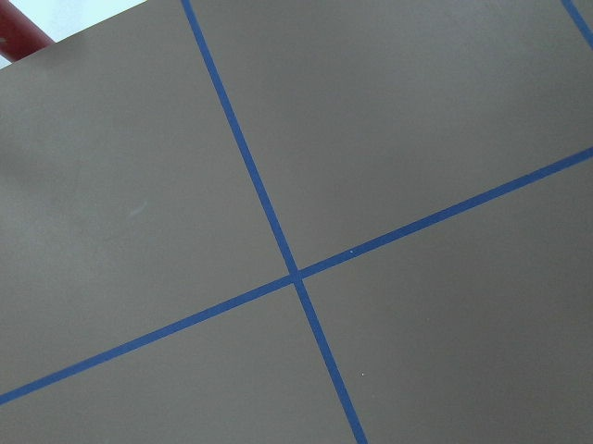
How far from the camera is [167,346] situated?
46.8 cm

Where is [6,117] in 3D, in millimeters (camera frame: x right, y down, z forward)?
(-365, -135, 538)

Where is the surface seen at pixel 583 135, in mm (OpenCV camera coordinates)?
(303, -94, 453)

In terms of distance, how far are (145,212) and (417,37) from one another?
0.372 metres

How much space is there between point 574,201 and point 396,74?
0.762 feet

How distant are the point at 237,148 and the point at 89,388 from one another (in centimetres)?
31.3

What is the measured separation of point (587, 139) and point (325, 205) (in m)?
0.285

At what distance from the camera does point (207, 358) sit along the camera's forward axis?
1.512ft

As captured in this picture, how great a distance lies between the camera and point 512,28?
48.1 centimetres

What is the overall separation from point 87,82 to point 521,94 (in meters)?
0.509

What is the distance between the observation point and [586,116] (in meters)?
0.456

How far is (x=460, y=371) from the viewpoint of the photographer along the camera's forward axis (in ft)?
1.409

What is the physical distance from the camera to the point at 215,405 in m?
0.452

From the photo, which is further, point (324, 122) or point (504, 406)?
point (324, 122)

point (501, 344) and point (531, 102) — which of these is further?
point (531, 102)

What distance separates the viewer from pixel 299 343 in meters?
0.452

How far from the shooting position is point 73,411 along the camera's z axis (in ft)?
1.536

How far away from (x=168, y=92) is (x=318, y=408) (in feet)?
1.304

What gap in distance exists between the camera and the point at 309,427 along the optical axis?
1.436 ft

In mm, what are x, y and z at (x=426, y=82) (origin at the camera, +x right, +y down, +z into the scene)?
(146, -158, 482)

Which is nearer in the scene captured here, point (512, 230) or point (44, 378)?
point (512, 230)
